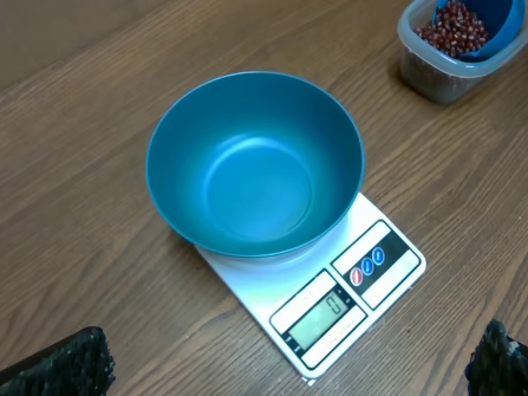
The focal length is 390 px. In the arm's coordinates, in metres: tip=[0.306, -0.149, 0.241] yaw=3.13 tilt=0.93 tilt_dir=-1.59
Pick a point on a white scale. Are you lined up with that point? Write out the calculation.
White scale: pixel (318, 291)
Spot straight below the gripper: (290, 390)
Offset right in the image ≈ 0.022 m
Offset up in the image ≈ 0.077 m
Image right, in the arm's axes = (cos(yaw), sin(yaw)) = (cos(3.13), sin(3.13)) = (-1.000, 0.012)
Image up, in the arm's axes = (-sin(yaw), cos(yaw)) = (-0.012, -1.000)
Move = offset right × image right + offset up × image up = 0.022 × (-1.000, 0.012) + 0.077 × (-0.012, -1.000) = (-0.023, -0.077) m
Goal = tip + move = (0.306, -0.149) + (-0.023, -0.077) = (0.283, -0.226) m
Length of the move = √((-0.023)² + (-0.077)²) = 0.080 m
Lined up (within 0.02 m)? 0.080 ≥ 0.02, so no
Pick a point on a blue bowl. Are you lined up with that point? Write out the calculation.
Blue bowl: pixel (255, 154)
Spot straight below the gripper: (290, 390)
Offset right in the image ≈ -0.037 m
Offset up in the image ≈ 0.205 m
Image right, in the arm's axes = (cos(yaw), sin(yaw)) = (cos(3.13), sin(3.13)) = (-1.000, 0.012)
Image up, in the arm's axes = (-sin(yaw), cos(yaw)) = (-0.012, -1.000)
Move = offset right × image right + offset up × image up = -0.037 × (-1.000, 0.012) + 0.205 × (-0.012, -1.000) = (0.035, -0.205) m
Goal = tip + move = (0.306, -0.149) + (0.035, -0.205) = (0.341, -0.354) m
Length of the move = √(0.035² + (-0.205)²) = 0.208 m
Lined up (within 0.02 m)? 0.208 ≥ 0.02, so no
